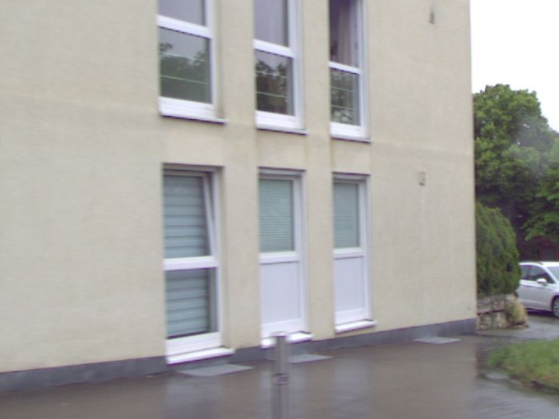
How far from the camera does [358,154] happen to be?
12419 mm

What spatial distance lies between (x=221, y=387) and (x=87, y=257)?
8.43 feet

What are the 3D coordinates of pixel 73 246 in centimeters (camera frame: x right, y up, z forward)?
(-211, -37, 845)

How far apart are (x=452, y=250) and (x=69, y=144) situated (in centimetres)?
826

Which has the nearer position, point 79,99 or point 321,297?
point 79,99

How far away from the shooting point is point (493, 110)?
4923 centimetres

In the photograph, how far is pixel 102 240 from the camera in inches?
343

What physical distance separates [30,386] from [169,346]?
1.92 m

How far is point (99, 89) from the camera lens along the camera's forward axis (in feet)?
28.8

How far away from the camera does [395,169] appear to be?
1331 centimetres

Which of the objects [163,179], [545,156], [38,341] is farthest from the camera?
[545,156]

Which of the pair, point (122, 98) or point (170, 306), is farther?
point (170, 306)

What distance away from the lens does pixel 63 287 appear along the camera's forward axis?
8319 mm

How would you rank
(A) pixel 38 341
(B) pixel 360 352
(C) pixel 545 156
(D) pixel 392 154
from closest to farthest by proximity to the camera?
(A) pixel 38 341 → (B) pixel 360 352 → (D) pixel 392 154 → (C) pixel 545 156

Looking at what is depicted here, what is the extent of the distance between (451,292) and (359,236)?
278 centimetres

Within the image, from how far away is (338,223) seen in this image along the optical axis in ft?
40.4

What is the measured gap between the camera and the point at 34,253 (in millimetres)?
8093

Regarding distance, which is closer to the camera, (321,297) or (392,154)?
(321,297)

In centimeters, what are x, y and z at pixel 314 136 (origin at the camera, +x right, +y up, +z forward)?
(51, 98, 1162)

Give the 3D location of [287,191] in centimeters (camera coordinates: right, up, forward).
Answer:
(12, 25, 1141)

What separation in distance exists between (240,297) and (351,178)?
314 centimetres

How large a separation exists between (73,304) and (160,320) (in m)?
1.21

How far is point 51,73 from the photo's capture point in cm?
832
